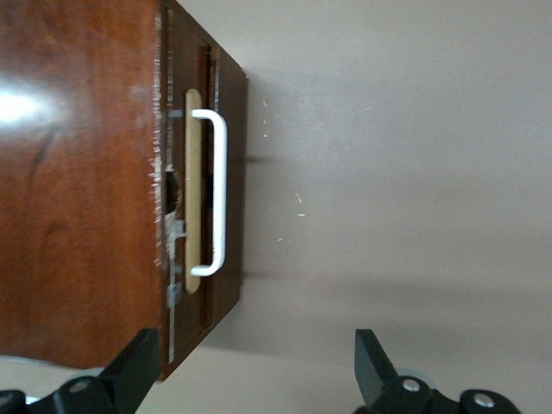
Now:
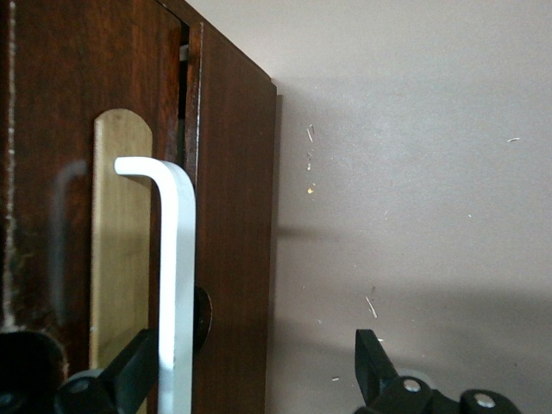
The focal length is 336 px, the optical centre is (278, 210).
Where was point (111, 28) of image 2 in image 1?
[189, 53]
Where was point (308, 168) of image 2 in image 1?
[264, 122]
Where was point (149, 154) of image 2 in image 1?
[200, 109]
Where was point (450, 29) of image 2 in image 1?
[339, 50]
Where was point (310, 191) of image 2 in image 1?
[265, 135]
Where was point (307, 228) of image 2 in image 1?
[263, 157]
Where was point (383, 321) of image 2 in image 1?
[304, 205]
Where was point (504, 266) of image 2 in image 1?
[361, 172]
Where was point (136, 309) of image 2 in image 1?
[197, 177]
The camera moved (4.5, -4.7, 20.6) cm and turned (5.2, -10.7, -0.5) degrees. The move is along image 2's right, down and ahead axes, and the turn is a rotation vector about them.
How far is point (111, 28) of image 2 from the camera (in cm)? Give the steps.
Same point in image 1: (189, 53)
Lens distortion: small
Corrected for the turn = (189, 53) rotated by (-5.2, 10.7, 0.5) degrees = (257, 92)
Parallax in x = 257 − 111 = 146 px
Pixels from centre = 257 − 278 = -21 px
Depth = (focal length × move right − pixels from centre × move ahead) / parallax = (336 × 4.5 − (-21) × 20.6) / 146 = (1512 − (-432.6)) / 146 = 1944.6 / 146 = 13.3 cm
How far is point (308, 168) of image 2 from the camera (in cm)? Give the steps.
Same point in image 1: (264, 122)
Lens distortion: small
Corrected for the turn = (264, 122) rotated by (-5.2, 10.7, 0.5) degrees = (327, 153)
Parallax in x = 327 − 308 = 19 px
Pixels from centre = 327 − 278 = 49 px
Depth = (focal length × move right − pixels from centre × move ahead) / parallax = (336 × 4.5 − 49 × 20.6) / 19 = (1512 − 1009.4) / 19 = 502.6 / 19 = 26.5 cm
